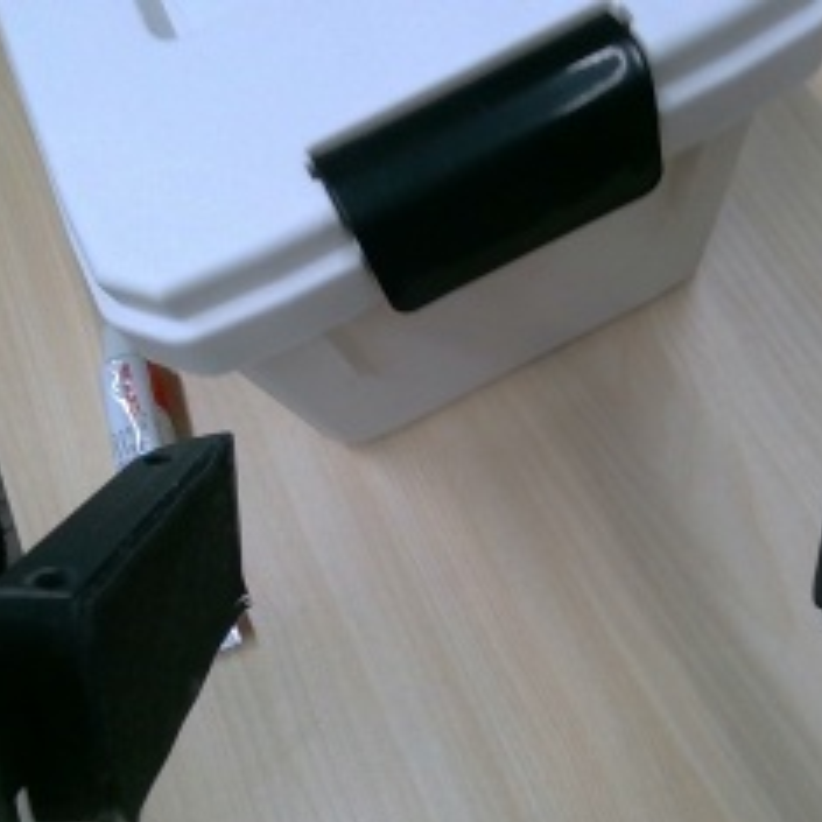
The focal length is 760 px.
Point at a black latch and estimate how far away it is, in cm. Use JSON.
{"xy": [463, 183], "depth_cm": 15.1}
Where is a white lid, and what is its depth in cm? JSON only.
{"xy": [190, 96], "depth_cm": 16.3}
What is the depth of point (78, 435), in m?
0.308
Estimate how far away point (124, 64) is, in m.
0.168
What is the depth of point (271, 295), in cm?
15.6
